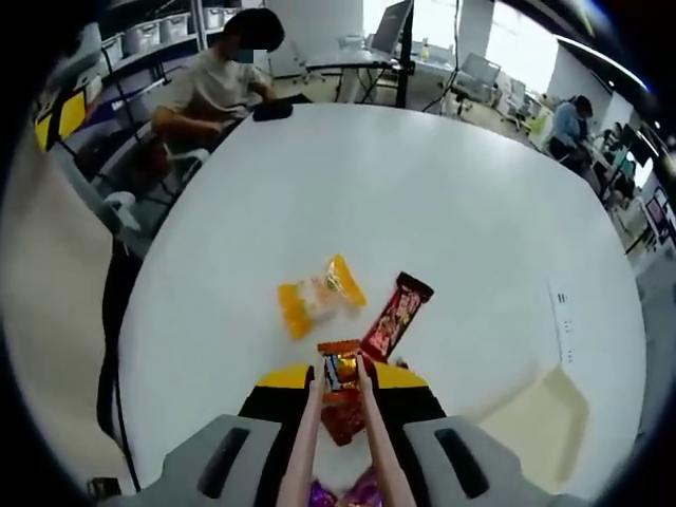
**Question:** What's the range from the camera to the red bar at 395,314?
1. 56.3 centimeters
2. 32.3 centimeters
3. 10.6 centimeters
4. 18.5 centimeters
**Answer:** 4

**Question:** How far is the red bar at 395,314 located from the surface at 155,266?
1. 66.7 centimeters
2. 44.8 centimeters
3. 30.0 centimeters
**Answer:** 3

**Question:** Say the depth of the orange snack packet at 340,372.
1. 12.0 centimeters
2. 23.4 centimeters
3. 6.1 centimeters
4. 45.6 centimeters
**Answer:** 1

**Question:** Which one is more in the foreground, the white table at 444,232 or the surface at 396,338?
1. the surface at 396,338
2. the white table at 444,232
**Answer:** 1

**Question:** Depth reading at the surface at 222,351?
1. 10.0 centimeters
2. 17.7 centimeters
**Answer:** 2

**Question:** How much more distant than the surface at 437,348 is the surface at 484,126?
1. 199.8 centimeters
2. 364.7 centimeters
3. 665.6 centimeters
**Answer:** 1

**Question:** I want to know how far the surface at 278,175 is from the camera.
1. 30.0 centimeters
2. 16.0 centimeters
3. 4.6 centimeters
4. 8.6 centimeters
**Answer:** 1

